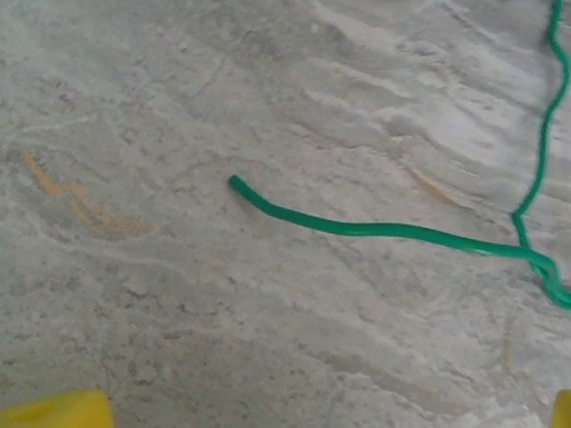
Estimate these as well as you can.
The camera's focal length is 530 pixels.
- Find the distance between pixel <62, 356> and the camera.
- ~12.3 centimeters
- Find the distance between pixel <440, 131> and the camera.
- ~15.7 centimeters
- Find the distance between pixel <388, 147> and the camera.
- ~15.2 centimeters
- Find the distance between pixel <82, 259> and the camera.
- ~12.7 centimeters
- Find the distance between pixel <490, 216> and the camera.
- ~15.8 centimeters
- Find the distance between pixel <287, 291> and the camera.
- ~13.9 centimeters
